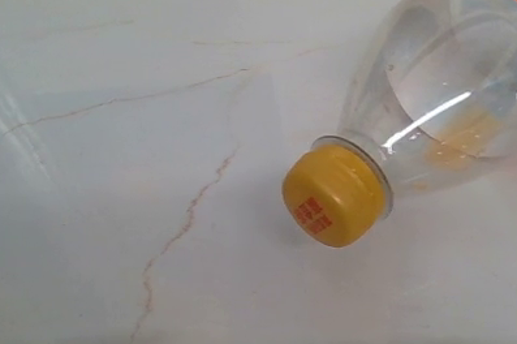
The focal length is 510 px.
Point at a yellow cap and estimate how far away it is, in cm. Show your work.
Position in the image: (335, 194)
Opposite edges: (300, 158), (369, 227)
Apparent size = sqrt((369 - 300)^2 + (227 - 158)^2) = 98 px
True size: about 2.9 cm
Distance from the camera = focal length * true size / apparent size = 510 * 2.9 / 98 = 15.1 cm
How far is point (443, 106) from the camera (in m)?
0.16
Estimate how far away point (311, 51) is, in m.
0.27
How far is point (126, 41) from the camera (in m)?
0.31
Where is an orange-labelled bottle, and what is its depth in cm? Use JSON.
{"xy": [485, 64], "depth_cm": 16.0}
